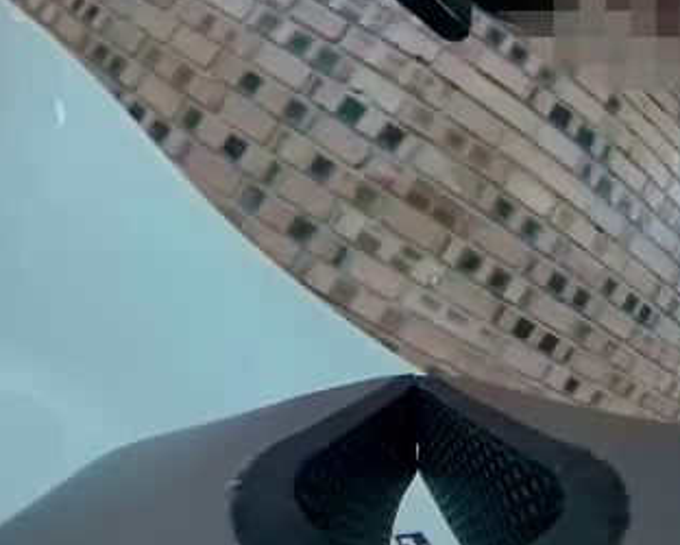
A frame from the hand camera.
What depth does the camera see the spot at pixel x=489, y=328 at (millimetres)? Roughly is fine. 581 millimeters
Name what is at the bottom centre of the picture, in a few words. Two dark gripper fingers
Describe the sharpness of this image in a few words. Soft and slightly blurry
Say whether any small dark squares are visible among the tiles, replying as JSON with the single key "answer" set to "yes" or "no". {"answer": "yes"}
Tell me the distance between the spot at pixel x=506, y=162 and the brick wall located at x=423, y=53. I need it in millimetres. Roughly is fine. 252 millimeters
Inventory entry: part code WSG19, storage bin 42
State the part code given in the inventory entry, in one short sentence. The part code is WSG19.
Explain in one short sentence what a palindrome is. A palindrome is a word or phrase that reads the same forwards and backwards.
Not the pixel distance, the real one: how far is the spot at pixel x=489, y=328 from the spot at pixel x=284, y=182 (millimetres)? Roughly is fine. 461 millimeters
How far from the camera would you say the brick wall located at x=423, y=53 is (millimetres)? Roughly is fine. 485 millimeters
